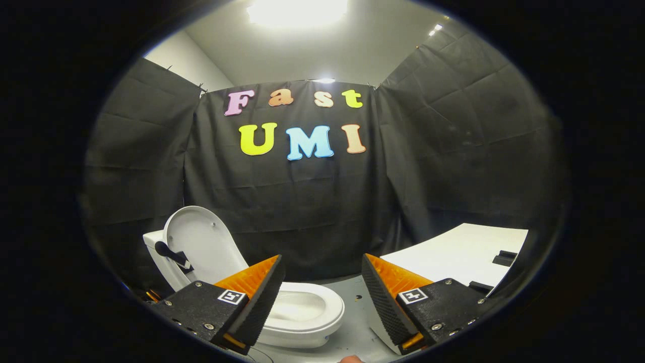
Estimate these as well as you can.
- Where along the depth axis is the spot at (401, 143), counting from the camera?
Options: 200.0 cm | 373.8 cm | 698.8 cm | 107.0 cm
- 107.0 cm
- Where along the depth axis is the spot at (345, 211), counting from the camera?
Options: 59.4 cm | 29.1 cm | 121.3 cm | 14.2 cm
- 121.3 cm
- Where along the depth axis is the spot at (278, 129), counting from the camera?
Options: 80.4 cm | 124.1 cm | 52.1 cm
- 124.1 cm
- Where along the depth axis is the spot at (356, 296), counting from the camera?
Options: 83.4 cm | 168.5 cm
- 83.4 cm
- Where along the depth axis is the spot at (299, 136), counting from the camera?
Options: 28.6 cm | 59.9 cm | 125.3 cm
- 125.3 cm
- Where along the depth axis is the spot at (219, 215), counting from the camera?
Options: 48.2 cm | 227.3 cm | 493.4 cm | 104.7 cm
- 104.7 cm
